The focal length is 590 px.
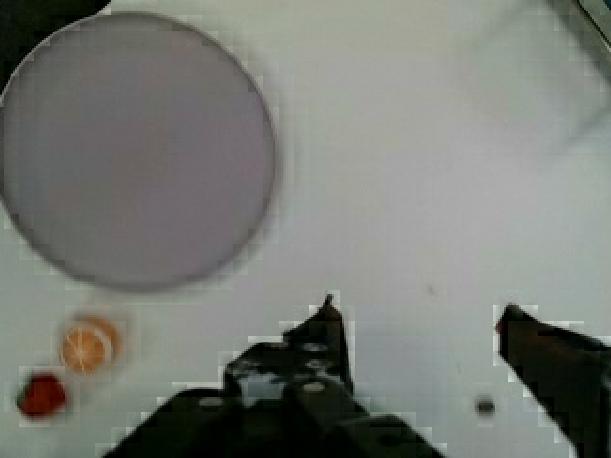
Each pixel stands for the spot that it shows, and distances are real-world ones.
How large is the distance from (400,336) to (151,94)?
0.31m

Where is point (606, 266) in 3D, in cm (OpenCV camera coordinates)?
(27.0, 3.3, 52.9)

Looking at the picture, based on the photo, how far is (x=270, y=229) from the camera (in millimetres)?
533

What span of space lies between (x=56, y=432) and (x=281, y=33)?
411 mm

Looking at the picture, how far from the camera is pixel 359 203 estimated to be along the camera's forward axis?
533mm

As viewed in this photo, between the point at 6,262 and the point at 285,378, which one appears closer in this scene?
the point at 285,378

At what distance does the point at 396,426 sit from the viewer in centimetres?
8.8

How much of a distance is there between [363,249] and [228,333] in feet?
0.47

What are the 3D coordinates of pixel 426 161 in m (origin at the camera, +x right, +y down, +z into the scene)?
(0.110, -0.062, 0.532)

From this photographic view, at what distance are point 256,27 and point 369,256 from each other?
0.23 meters

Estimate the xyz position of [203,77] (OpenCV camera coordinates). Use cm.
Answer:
(-8.9, -13.3, 51.6)

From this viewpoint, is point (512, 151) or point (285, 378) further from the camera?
point (512, 151)

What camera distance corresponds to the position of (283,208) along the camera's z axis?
534 millimetres

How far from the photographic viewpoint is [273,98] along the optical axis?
528 millimetres

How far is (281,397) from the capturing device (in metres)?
0.11

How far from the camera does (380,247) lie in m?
0.53

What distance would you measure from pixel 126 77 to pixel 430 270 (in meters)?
0.32

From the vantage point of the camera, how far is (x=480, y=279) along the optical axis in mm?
531

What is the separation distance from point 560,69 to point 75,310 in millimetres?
493

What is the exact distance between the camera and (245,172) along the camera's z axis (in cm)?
52.2

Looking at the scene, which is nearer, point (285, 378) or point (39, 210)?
point (285, 378)
